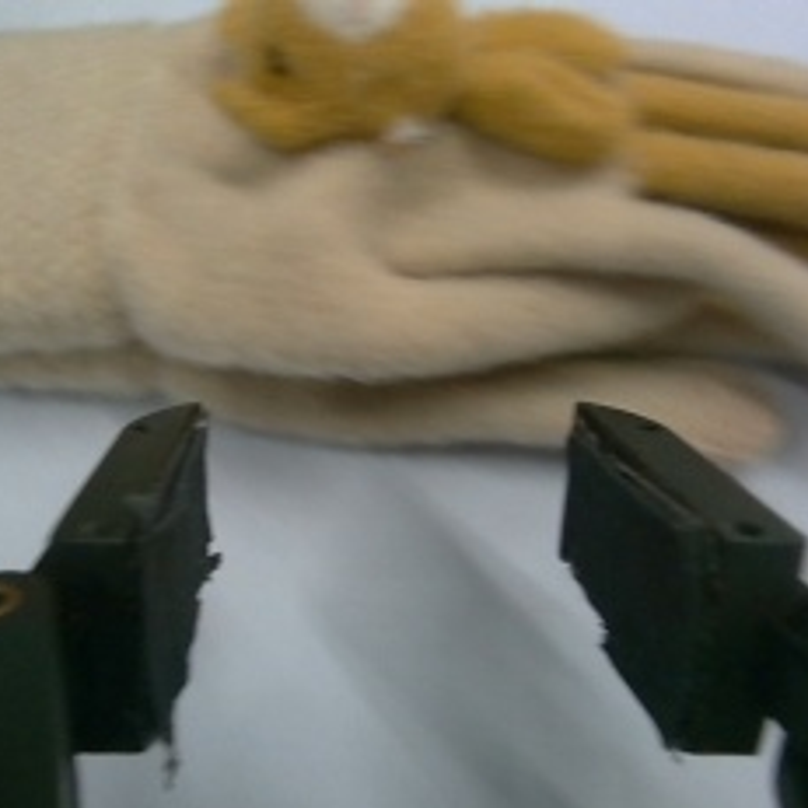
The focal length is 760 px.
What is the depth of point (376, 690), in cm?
12.4
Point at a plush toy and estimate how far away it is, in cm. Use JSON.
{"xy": [806, 166], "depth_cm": 13.0}
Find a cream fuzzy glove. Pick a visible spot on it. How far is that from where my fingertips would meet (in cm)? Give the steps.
Where the fingertips would meet: at (384, 463), depth ~ 11.2 cm
Cream fuzzy glove: at (372, 292), depth ~ 11.8 cm
Forward = object depth - fingertip depth = 11.8 - 11.2 = 0.6 cm
Right of the fingertips ~ -0.1 cm
Down from the fingertips ~ -2.6 cm
Distance = sqrt(forward**2 + right**2 + down**2) = sqrt(0.6**2 + (-0.1)**2 + (-2.6)**2) = 2.7 cm
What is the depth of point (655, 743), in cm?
11.7
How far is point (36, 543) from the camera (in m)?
0.14
